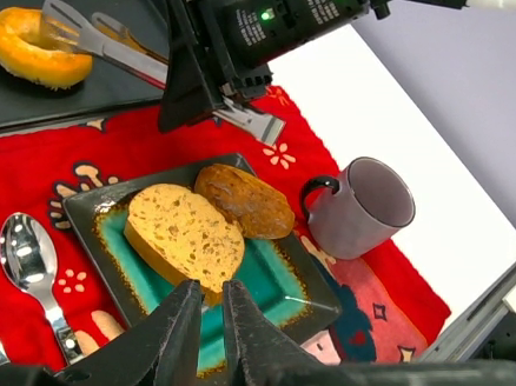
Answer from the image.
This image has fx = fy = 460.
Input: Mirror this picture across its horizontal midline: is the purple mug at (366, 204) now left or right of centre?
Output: right
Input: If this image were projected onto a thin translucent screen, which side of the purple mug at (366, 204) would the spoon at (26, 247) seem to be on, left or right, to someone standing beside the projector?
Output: left
